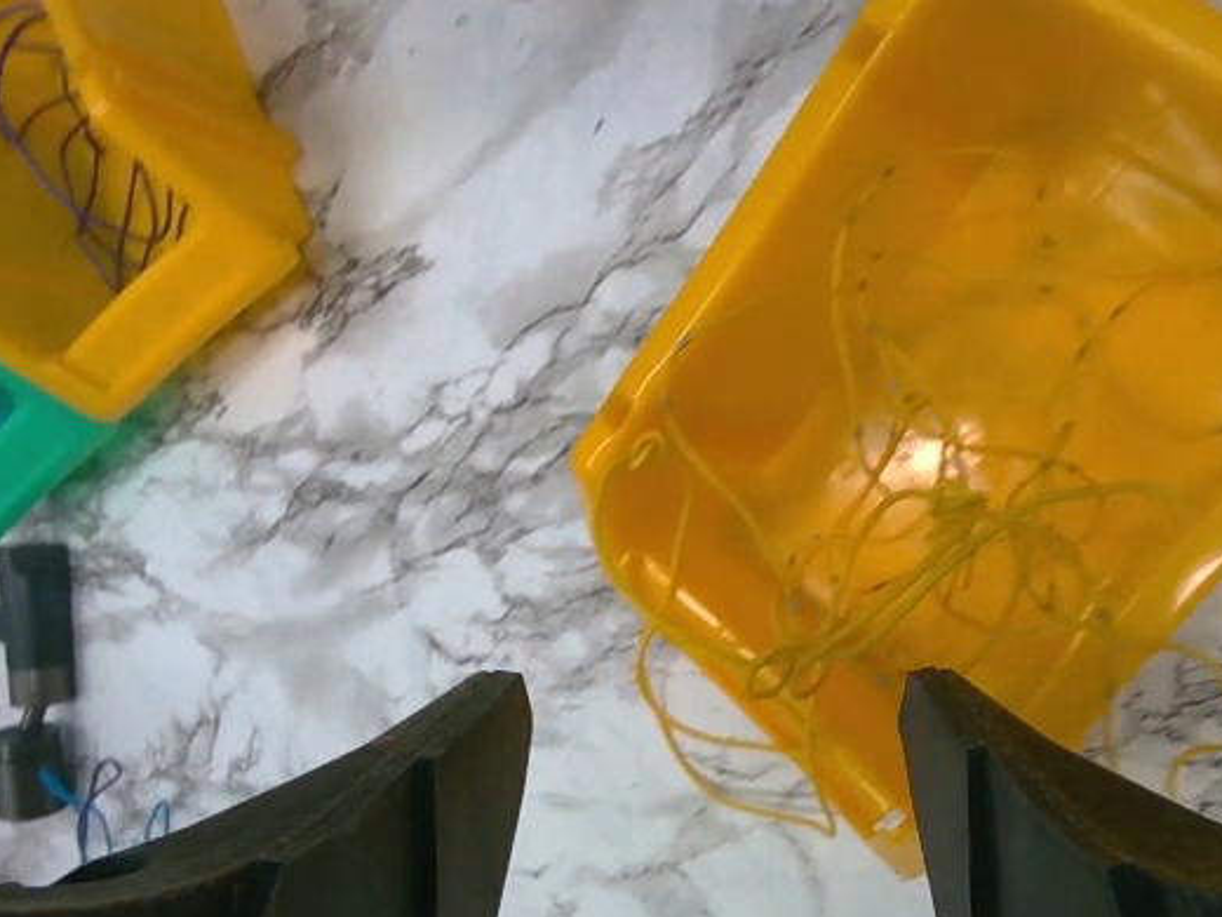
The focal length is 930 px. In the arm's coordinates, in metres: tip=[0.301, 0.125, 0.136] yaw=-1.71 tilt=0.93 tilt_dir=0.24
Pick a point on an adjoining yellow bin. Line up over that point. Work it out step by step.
Adjoining yellow bin: pixel (151, 212)
Going straight down, the gripper lands at: (920, 626)
Gap right in the picture ≈ -0.325 m
Gap up in the picture ≈ 0.165 m
Picture right, in the arm's axes = (cos(yaw), sin(yaw)) = (cos(-1.71), sin(-1.71)) = (-0.139, -0.990)
Picture up, in the arm's axes = (-sin(yaw), cos(yaw)) = (0.990, -0.139)
Move = gap right × picture right + gap up × picture up = -0.325 × (-0.139, -0.990) + 0.165 × (0.990, -0.139) = (0.209, 0.299) m
Target = tip + move = (0.301, 0.125) + (0.209, 0.299) = (0.510, 0.424) m
Distance to move = √(0.209² + 0.299²) = 0.365 m
Lined up before the move (within 0.02 m)? 0.365 ≥ 0.02, so no
